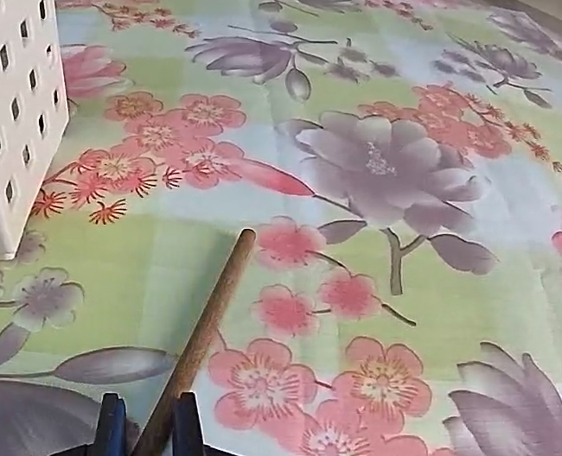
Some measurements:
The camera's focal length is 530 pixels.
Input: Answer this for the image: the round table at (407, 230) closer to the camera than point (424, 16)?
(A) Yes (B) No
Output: A
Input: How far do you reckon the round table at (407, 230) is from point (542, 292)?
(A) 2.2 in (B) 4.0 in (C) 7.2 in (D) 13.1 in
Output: A
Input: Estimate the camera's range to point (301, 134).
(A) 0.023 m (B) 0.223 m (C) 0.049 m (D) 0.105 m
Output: B
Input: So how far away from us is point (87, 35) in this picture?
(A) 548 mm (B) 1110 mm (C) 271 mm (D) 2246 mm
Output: C
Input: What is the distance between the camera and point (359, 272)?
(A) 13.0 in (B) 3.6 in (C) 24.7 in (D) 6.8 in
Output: D
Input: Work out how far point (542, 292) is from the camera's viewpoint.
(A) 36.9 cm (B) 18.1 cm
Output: B
